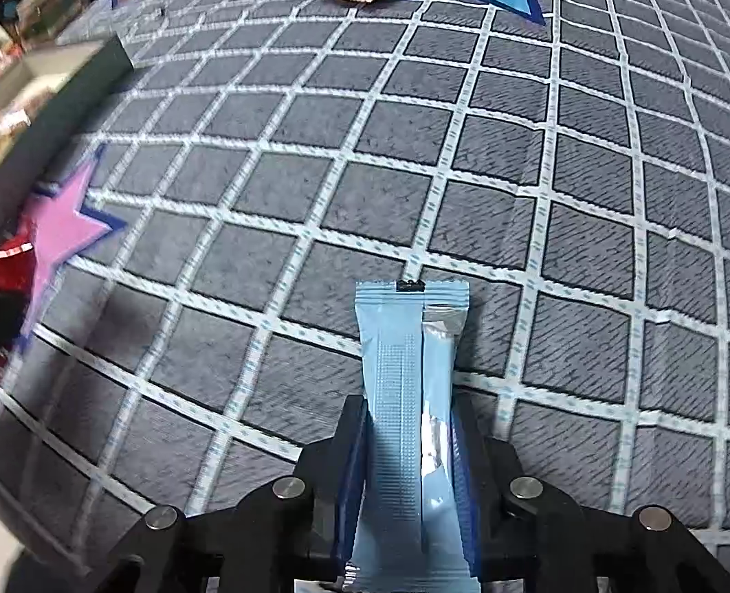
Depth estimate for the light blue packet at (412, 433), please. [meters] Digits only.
0.110

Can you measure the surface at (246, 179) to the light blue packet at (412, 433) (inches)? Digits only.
5.0

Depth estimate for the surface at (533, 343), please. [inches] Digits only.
5.1

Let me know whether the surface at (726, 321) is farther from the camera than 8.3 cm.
yes

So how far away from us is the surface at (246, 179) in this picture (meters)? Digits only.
0.175

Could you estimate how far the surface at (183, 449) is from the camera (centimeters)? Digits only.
12.8

